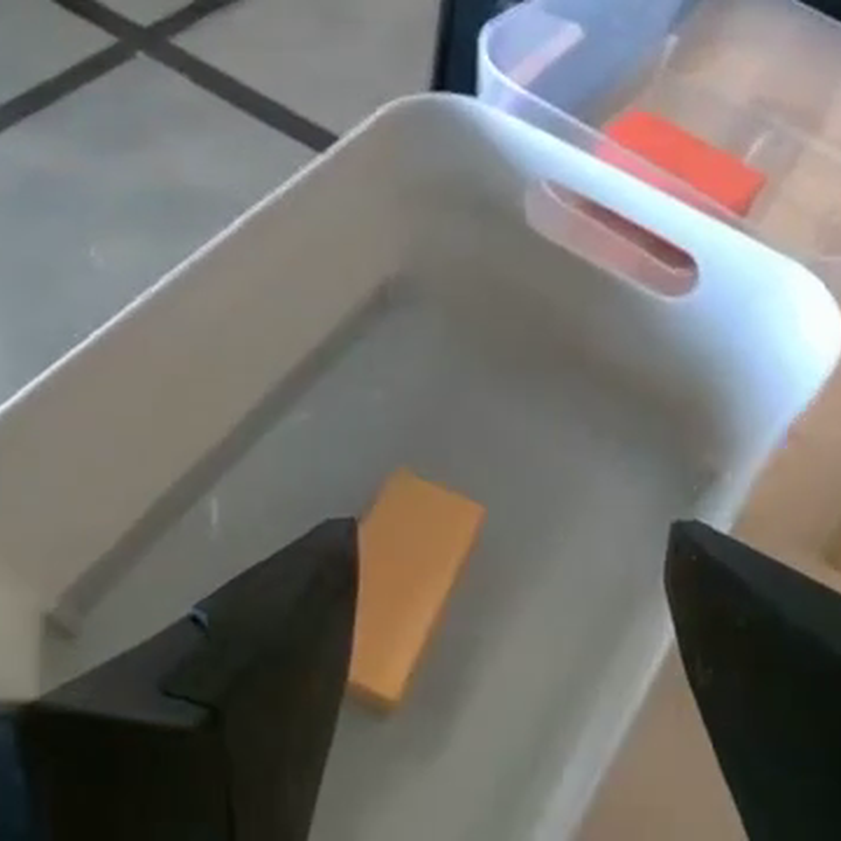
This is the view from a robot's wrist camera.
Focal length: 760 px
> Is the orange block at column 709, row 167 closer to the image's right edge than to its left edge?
yes
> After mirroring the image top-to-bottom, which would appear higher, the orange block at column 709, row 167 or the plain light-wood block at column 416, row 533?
the plain light-wood block
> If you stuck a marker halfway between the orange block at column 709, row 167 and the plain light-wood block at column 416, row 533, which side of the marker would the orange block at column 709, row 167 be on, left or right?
right
